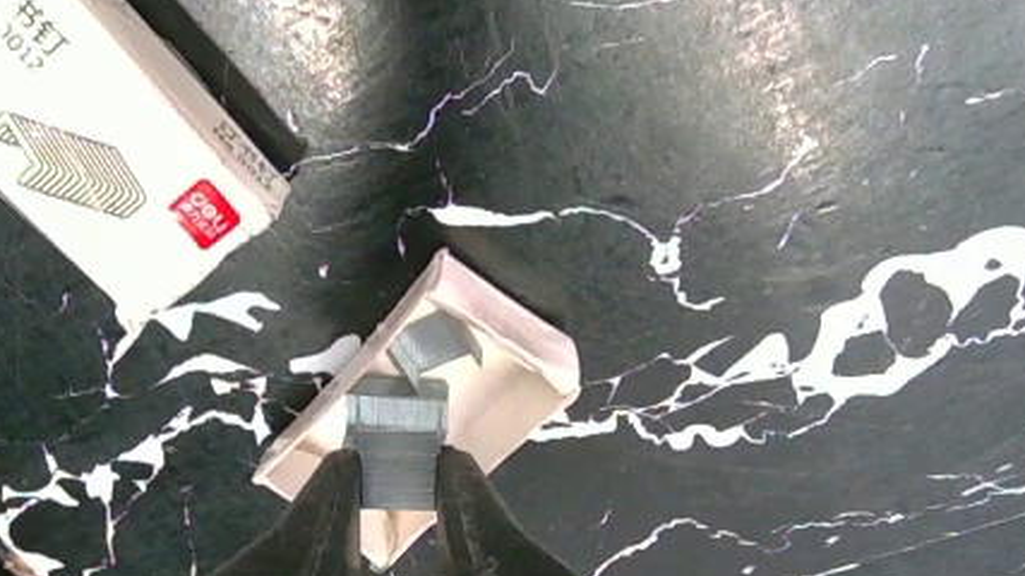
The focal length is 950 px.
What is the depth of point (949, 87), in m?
0.137
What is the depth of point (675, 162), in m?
0.147
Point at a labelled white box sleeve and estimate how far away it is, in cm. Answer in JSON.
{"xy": [20, 56], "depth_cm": 12.7}
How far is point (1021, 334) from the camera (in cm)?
15.7
